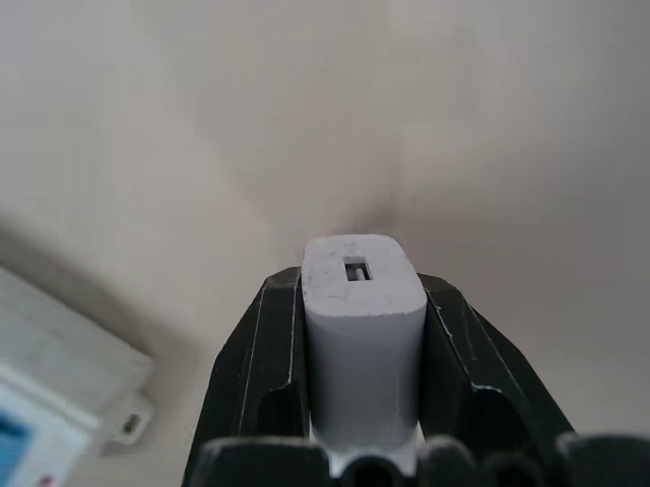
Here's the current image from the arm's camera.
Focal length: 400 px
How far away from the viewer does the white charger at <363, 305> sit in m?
Around 0.070 m.
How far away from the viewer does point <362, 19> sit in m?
Around 0.103 m.
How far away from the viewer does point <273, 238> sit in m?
Around 0.126 m.
